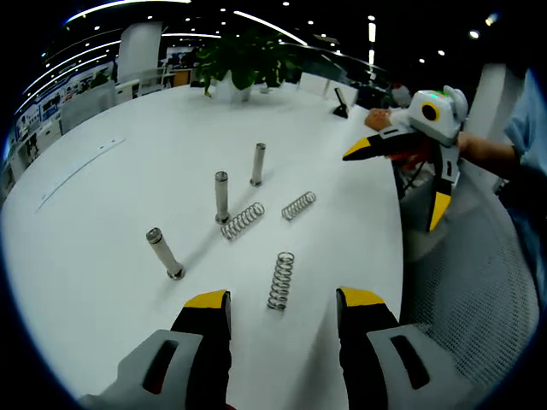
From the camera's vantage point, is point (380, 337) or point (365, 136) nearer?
point (380, 337)

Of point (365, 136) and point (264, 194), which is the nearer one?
point (264, 194)

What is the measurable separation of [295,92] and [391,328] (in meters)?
1.254

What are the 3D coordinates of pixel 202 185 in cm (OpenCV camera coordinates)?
(-10.5, -2.9, 22.4)

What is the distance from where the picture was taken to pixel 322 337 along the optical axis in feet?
0.399

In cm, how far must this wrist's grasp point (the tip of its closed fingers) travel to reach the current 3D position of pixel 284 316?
3.6

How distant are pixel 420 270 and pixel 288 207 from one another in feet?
0.684

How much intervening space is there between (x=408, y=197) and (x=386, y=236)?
0.132 m

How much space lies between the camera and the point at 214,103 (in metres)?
0.524

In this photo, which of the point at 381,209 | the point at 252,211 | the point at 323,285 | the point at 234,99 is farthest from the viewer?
the point at 234,99

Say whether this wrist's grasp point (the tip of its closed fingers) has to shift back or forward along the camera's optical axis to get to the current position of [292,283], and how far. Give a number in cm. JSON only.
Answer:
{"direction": "forward", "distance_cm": 4.1}

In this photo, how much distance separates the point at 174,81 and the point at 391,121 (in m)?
4.575

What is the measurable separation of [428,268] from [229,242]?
0.261 metres

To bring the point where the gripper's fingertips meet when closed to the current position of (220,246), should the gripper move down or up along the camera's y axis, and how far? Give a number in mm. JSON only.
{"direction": "up", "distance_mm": 21}

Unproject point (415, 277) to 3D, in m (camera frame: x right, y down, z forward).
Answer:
(0.188, 0.097, 0.189)

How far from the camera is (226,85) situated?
50.9 centimetres

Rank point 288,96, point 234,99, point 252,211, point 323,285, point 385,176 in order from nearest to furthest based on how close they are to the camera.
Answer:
point 323,285 < point 252,211 < point 385,176 < point 234,99 < point 288,96

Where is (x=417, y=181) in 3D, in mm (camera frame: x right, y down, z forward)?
(688, -133, 723)

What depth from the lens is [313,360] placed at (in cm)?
10.5

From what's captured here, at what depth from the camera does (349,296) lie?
0.299 ft

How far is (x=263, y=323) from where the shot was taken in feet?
0.409

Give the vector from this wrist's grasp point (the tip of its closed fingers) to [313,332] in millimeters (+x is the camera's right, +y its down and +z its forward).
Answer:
(23, 46, 9)

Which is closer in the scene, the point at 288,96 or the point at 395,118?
the point at 395,118

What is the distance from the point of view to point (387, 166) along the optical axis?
411mm

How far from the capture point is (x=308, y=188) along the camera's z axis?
26.4 centimetres

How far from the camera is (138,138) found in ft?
0.951

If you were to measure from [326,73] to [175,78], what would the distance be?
4248mm
